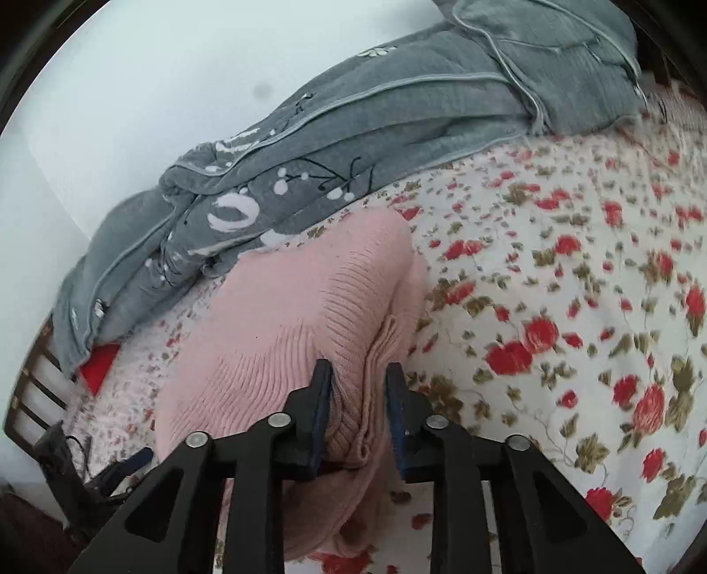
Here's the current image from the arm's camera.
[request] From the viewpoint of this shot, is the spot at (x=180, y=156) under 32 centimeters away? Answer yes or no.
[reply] no
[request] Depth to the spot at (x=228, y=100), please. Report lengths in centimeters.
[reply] The depth is 51.1 centimeters.
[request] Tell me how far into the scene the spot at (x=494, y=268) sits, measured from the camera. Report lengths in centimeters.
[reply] Around 16.5 centimeters.
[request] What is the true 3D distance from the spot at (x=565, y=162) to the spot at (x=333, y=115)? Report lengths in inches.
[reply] Approximately 11.1 inches.
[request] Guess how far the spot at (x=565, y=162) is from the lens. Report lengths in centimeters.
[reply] It's roughly 20.1 centimeters from the lens.
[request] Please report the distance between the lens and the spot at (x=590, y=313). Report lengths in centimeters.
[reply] Depth: 10.5 centimeters.
